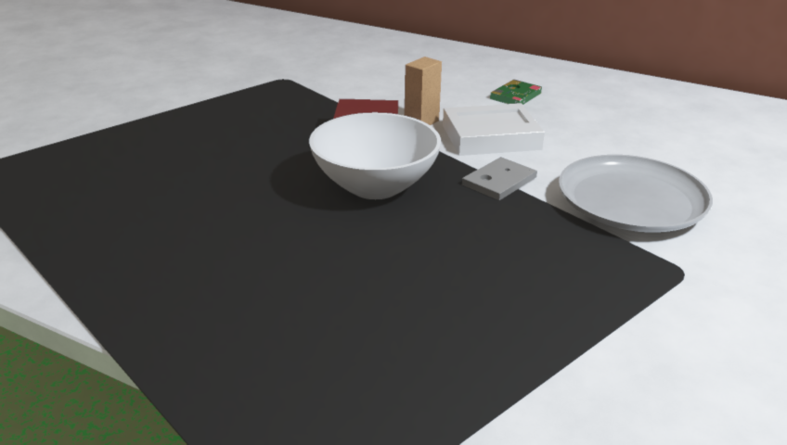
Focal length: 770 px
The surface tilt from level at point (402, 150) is 50°.
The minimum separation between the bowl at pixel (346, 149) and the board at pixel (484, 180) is 4 cm.
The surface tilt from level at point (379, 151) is 48°.
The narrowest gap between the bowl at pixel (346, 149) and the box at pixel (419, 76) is 9 cm.
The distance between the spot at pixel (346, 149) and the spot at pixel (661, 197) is 33 cm.
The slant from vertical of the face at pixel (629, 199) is 90°.
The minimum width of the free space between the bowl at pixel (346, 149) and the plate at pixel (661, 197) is 13 cm.
